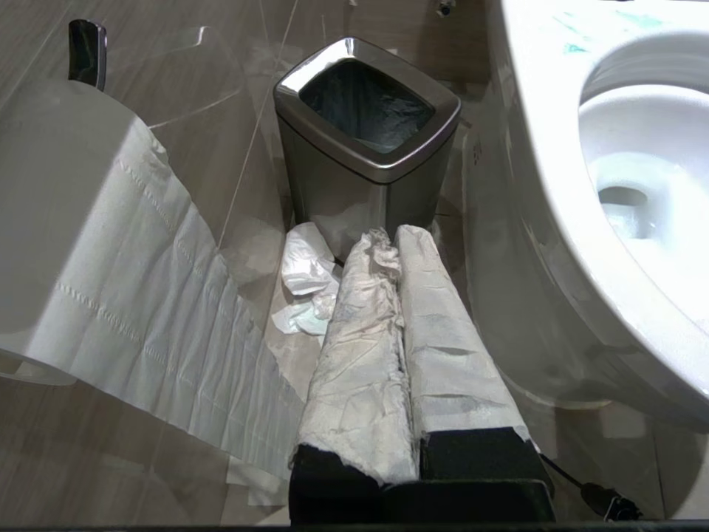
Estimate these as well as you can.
Query: Say which is more distant from the camera: the surface at (666, 386) or the surface at (87, 26).
Result: the surface at (666, 386)
Query: depth of the surface at (626, 494)
Round it. Write numbers in words.
Result: twenty-seven inches
Query: Give the pixel coordinates of the waste bin.
Result: (365, 148)
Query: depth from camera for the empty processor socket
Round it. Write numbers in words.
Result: not in the image
